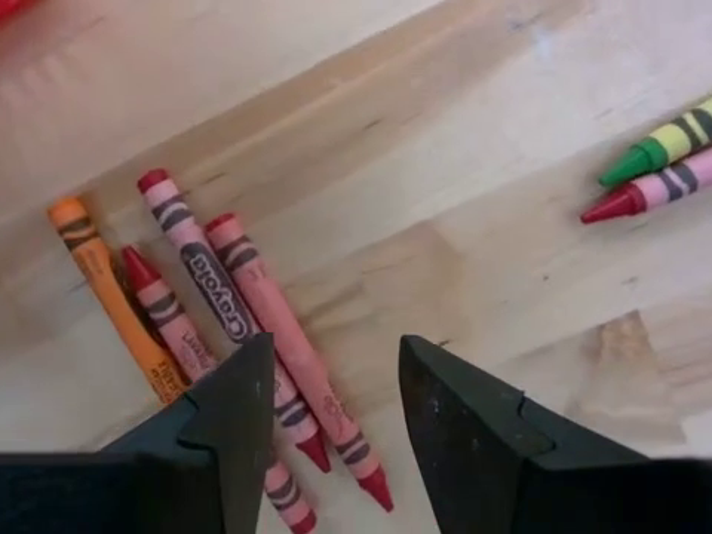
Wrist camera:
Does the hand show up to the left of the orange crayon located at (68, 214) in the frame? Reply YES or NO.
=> NO.
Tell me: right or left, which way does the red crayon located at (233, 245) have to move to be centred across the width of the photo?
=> Right.
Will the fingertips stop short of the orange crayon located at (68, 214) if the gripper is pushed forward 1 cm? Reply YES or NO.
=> YES.
